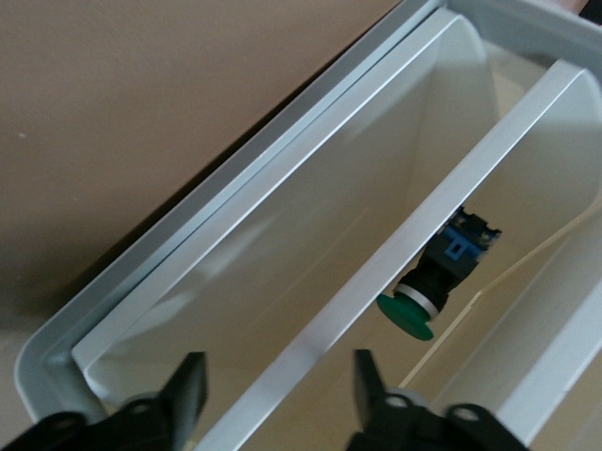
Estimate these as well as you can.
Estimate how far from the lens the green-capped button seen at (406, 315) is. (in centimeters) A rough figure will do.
20 cm

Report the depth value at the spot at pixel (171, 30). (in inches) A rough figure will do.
5 in

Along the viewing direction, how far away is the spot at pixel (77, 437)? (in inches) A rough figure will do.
4 in

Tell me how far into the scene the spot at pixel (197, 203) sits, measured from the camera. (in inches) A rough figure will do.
6 in

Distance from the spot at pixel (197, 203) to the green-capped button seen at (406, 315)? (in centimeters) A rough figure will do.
13 cm

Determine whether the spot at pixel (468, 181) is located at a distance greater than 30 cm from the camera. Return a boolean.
false

